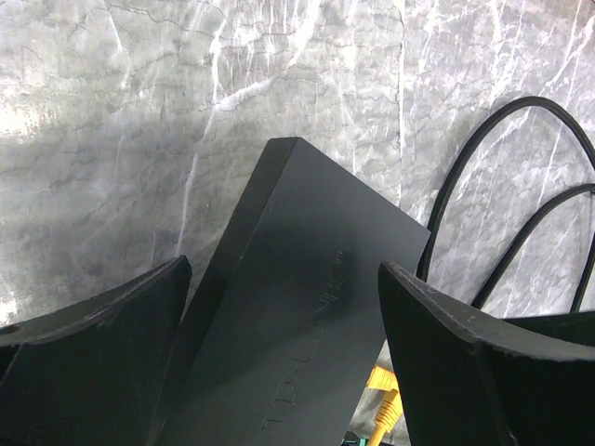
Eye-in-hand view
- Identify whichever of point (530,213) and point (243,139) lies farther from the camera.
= point (530,213)
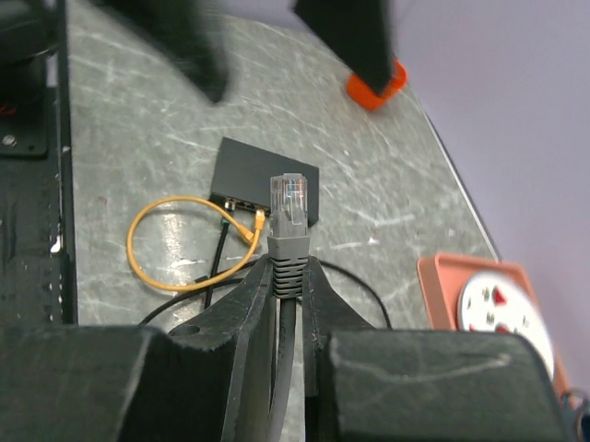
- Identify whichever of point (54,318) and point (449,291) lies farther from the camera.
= point (449,291)
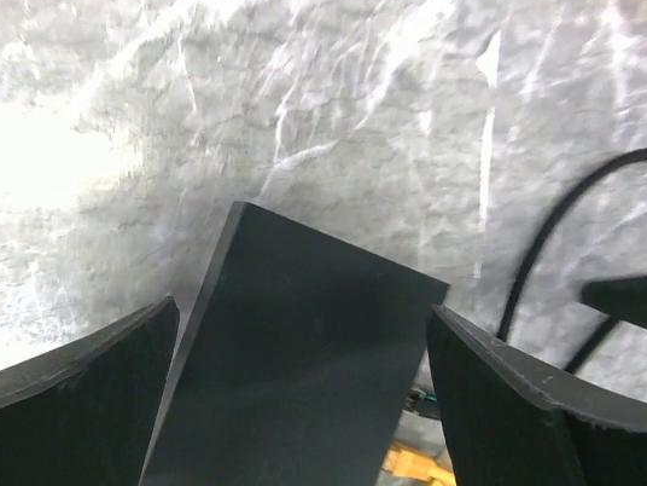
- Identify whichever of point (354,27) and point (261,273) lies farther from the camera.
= point (354,27)
